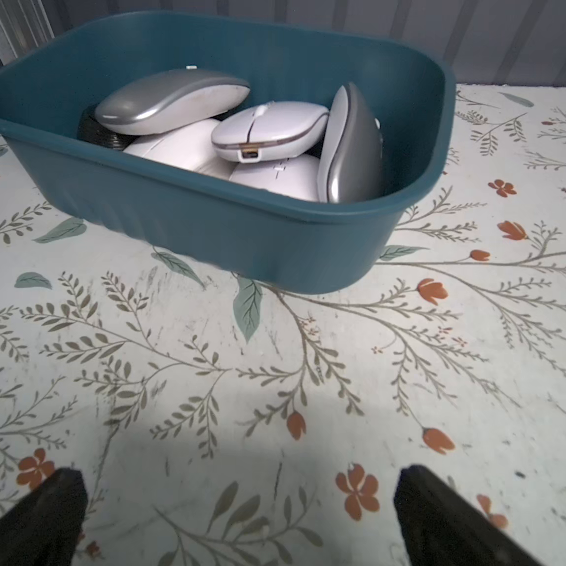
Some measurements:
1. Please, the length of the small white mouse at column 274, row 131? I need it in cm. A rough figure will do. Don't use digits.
six centimetres
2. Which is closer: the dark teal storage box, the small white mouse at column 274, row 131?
the dark teal storage box
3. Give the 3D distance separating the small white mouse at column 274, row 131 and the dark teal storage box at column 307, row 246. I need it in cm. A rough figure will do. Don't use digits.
six centimetres
